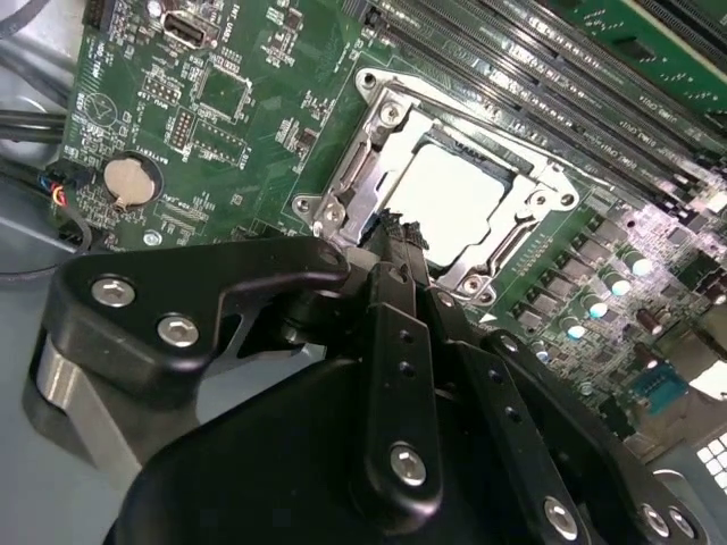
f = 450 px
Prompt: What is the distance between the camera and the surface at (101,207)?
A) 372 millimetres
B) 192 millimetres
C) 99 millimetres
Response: B

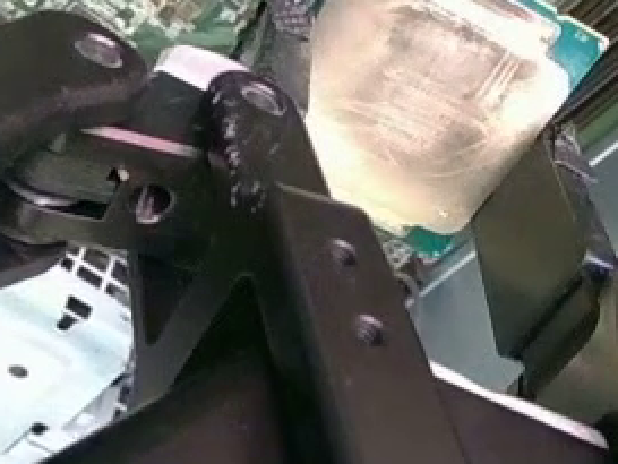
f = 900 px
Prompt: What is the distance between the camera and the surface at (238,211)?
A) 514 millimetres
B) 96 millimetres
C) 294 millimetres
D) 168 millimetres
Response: B

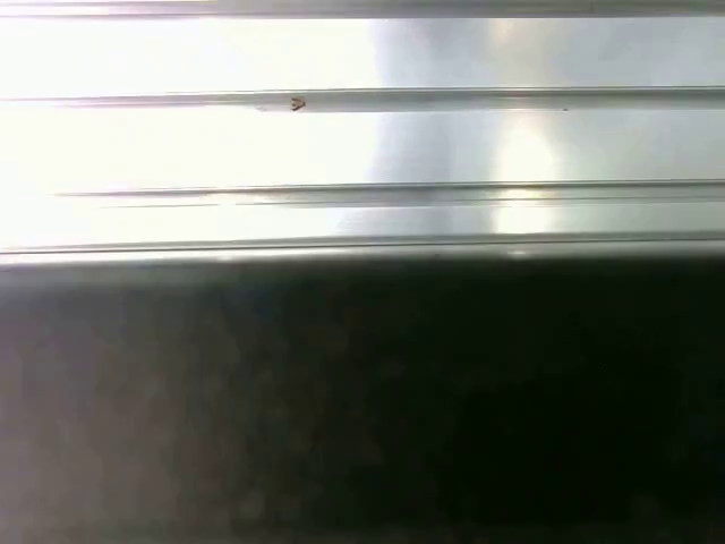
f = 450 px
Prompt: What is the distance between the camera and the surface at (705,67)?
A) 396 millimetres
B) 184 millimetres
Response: B

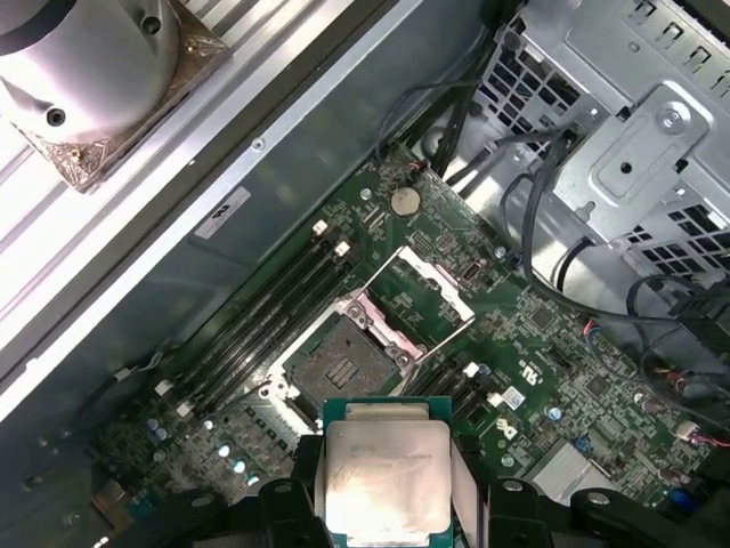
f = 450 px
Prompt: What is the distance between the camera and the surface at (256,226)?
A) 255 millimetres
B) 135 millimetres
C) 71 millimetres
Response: A

